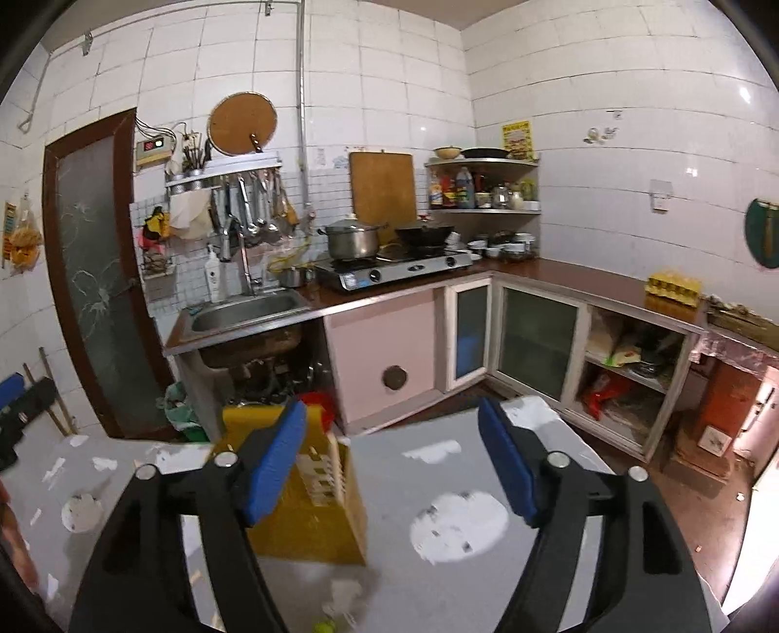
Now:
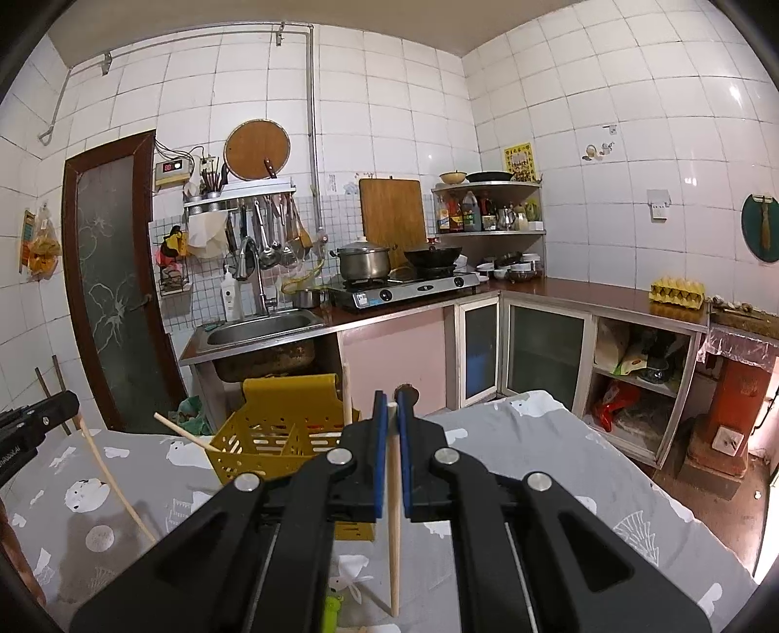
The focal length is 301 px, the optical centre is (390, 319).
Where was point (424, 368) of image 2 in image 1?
[413, 350]
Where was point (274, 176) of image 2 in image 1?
[260, 150]
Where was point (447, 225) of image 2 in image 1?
[439, 201]
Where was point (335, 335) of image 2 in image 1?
[322, 318]
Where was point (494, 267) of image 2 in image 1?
[487, 245]
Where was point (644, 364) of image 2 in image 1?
[637, 357]
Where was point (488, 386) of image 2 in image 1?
[477, 367]
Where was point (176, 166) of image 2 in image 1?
[158, 144]
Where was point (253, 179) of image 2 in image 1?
[238, 155]
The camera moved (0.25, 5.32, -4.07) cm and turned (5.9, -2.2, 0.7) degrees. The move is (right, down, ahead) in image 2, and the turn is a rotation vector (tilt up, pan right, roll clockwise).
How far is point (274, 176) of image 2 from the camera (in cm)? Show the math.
In image 1: (260, 150)
Lens distortion: too large to triangulate
Depth ≈ 137.0 cm
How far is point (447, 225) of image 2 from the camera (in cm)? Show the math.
In image 1: (439, 201)
Lens distortion: too large to triangulate
Depth ≈ 190.3 cm
